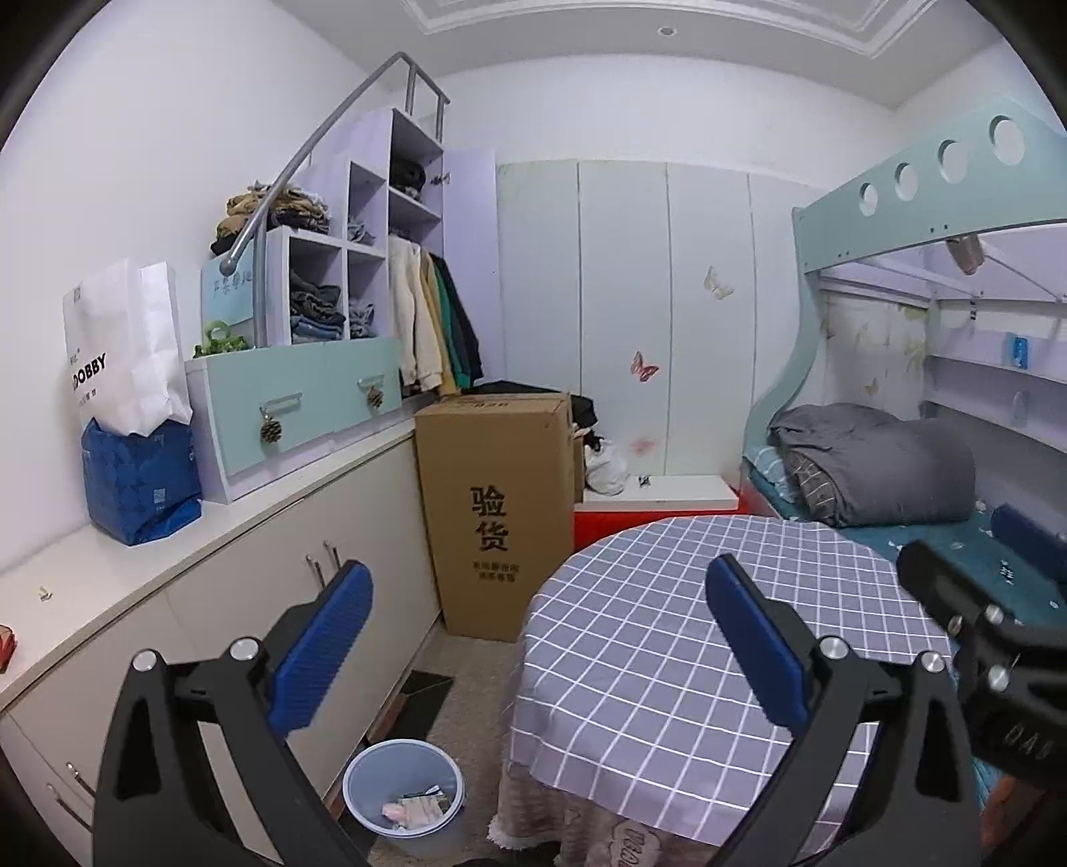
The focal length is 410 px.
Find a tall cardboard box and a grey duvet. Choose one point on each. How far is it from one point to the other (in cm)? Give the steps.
Tall cardboard box: pixel (494, 459), depth ≈ 117.5 cm
Grey duvet: pixel (875, 459), depth ≈ 105.4 cm
Gap across the image ≈ 128.8 cm
Depth gap = 117.5 − 105.4 = 12.1 cm
Total distance = √(gap across the image² + depth gap²) = √(128.8² + 12.1²) = 129.4 cm
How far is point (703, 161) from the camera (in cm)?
143.5
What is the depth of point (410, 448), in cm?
121.5
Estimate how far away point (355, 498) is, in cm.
92.9
